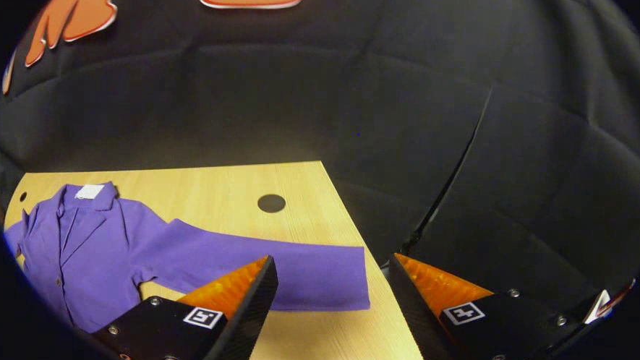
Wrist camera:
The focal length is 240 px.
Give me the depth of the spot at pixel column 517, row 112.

The depth is 0.366 m.

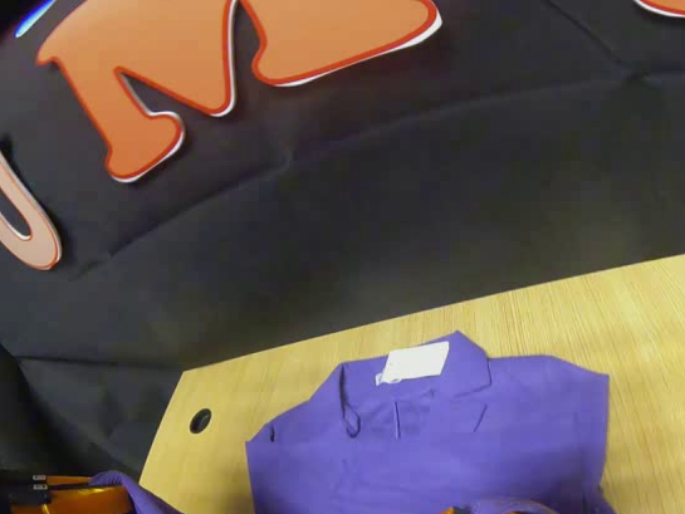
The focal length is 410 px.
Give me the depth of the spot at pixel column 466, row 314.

The depth is 0.507 m.

